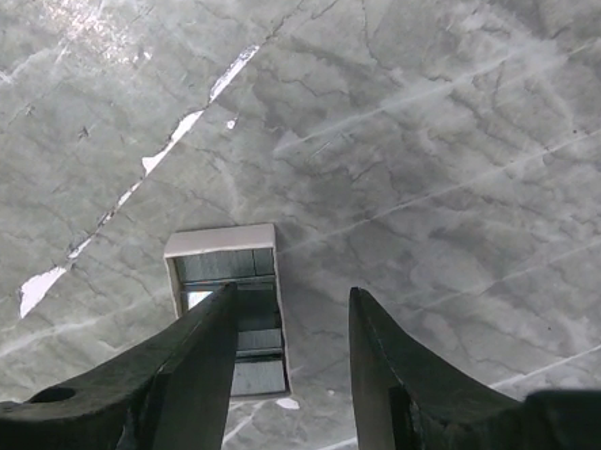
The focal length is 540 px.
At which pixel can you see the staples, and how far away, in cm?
(223, 269), 15.0 cm

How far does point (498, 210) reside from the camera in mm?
153

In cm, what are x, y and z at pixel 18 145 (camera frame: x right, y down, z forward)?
(-7.5, -2.1, 14.3)

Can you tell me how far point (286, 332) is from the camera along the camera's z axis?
0.169 metres

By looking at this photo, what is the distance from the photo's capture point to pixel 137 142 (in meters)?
0.143

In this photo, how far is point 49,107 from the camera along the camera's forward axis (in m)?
0.139

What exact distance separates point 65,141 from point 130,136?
0.057 ft

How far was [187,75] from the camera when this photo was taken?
0.136 metres

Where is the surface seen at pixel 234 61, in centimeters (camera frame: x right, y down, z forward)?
(-1.7, -4.1, 13.5)

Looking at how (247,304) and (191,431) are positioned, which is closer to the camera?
(191,431)

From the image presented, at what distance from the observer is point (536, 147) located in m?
0.146

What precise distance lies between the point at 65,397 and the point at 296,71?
94 mm

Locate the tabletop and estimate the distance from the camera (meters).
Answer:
[503, 115], 0.142 meters

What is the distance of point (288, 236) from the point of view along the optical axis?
15.5cm

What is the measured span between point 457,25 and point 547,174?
49 millimetres

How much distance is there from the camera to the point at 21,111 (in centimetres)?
13.9

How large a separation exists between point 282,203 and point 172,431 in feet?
0.261

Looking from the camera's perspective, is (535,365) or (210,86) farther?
(535,365)

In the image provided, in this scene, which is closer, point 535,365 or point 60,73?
point 60,73
